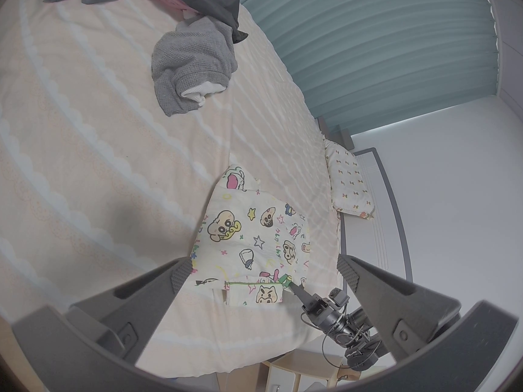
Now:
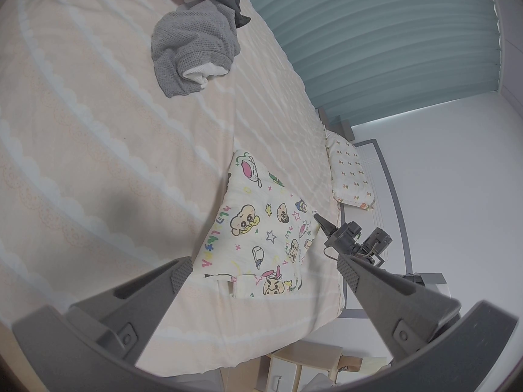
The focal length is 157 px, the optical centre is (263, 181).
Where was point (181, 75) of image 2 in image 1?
[180, 95]
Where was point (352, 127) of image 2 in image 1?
[352, 136]
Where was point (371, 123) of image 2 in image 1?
[371, 131]
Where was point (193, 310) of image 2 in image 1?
[189, 316]
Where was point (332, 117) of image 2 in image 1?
[332, 127]
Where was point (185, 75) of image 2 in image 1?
[183, 95]
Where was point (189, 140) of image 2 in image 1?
[187, 157]
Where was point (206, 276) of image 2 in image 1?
[198, 283]
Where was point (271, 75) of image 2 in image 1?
[270, 87]
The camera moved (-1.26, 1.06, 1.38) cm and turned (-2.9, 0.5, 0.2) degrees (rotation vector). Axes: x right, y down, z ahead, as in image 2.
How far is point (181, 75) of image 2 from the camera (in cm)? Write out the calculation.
Same point in image 1: (180, 95)
Lens distortion: too large to triangulate
Estimated depth ≈ 18.7 cm
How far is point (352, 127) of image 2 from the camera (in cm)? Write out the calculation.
Same point in image 1: (352, 136)
Lens distortion: too large to triangulate
Estimated depth ≈ 160.2 cm
